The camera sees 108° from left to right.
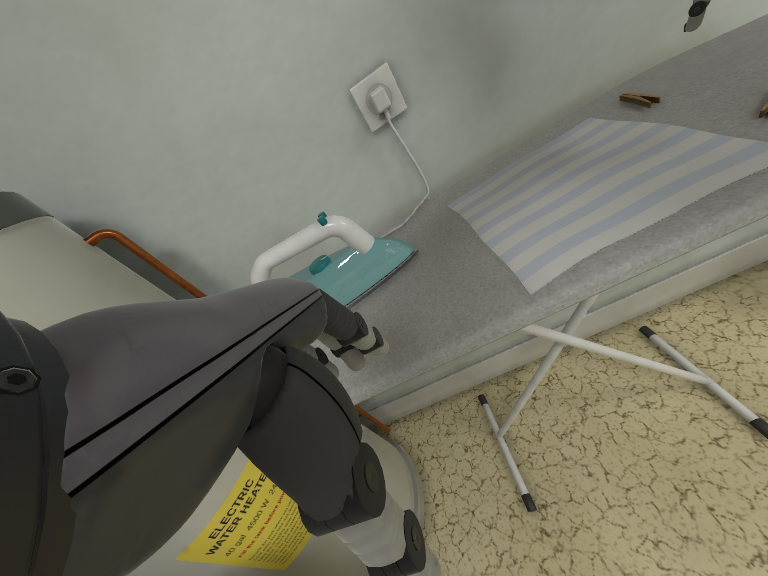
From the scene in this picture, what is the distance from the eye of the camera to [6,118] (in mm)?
490

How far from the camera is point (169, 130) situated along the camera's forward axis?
530 millimetres

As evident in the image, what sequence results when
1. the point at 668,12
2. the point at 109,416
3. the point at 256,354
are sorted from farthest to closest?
the point at 668,12, the point at 256,354, the point at 109,416

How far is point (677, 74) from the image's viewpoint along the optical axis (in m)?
0.44

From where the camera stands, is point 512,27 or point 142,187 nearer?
point 512,27

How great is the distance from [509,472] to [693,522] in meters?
0.42

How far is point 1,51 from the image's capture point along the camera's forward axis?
44.1 cm

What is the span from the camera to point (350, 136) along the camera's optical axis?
576mm

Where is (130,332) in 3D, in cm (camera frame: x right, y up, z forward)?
(-4.4, -0.8, 4.8)

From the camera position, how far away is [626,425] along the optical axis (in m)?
0.86

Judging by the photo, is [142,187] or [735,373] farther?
[735,373]

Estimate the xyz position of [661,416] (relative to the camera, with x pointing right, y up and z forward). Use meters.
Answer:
(0.834, -0.386, 0.835)

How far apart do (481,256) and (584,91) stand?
0.50m

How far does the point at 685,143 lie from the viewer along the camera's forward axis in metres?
0.34

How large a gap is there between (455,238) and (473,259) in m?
0.07

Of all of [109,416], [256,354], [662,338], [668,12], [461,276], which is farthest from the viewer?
[662,338]

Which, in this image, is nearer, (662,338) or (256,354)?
(256,354)

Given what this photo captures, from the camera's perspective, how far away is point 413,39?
1.633ft

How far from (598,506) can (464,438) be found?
41.4cm

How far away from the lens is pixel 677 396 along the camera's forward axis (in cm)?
84.6

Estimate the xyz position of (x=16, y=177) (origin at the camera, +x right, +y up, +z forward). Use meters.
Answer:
(-0.718, 0.216, 0.543)

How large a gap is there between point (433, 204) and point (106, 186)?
0.67 m

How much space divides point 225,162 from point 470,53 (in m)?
0.52
